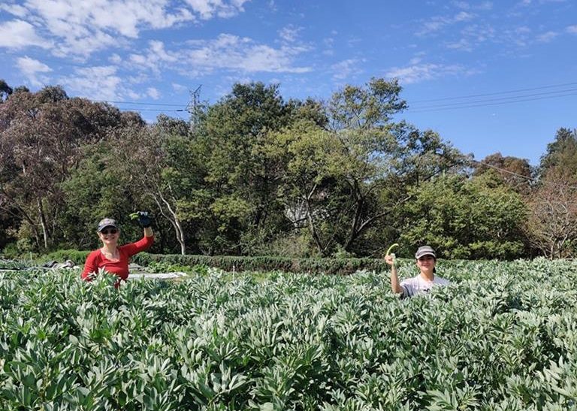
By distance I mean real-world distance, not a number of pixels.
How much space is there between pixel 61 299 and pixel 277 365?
1837 mm

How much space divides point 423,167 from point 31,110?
20.8 meters

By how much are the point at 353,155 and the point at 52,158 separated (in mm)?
16302

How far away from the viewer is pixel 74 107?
23.9m

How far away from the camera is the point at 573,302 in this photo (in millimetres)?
3027

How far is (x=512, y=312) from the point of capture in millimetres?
2512

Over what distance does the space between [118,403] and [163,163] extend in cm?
1973

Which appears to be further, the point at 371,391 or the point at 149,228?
the point at 149,228

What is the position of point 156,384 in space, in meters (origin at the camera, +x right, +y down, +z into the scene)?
(-0.43, 0.59, 1.44)

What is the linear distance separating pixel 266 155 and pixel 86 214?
1002cm

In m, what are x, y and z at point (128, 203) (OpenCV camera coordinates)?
(-7.93, -0.07, 21.80)

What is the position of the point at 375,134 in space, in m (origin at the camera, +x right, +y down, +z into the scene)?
(3.13, -2.54, 15.81)

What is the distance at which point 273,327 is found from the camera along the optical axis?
6.66 feet

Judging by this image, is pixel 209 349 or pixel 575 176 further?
pixel 575 176

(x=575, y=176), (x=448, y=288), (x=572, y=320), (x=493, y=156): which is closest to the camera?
(x=572, y=320)

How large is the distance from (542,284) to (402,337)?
99.0 inches

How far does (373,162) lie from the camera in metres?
16.3

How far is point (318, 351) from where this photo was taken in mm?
1781

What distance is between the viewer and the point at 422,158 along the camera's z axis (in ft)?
56.0

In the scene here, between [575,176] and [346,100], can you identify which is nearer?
[346,100]

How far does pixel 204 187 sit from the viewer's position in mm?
20453

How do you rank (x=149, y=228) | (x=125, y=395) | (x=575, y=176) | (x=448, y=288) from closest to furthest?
(x=125, y=395) < (x=448, y=288) < (x=149, y=228) < (x=575, y=176)

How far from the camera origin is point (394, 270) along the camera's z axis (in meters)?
3.21
